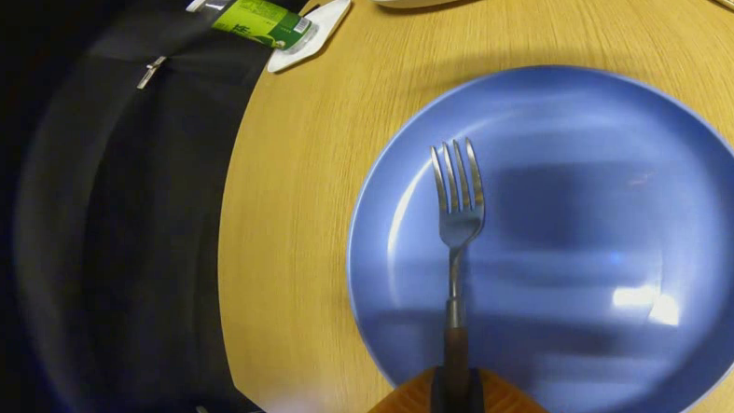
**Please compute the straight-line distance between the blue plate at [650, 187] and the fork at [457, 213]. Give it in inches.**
about 3.8 inches

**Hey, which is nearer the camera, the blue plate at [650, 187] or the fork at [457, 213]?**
the blue plate

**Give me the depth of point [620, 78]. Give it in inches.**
about 3.5 inches

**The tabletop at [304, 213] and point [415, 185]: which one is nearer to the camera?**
point [415, 185]

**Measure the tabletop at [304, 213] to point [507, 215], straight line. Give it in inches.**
about 6.8 inches

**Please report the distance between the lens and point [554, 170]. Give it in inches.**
about 4.9 inches

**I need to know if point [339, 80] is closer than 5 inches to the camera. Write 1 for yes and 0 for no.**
0

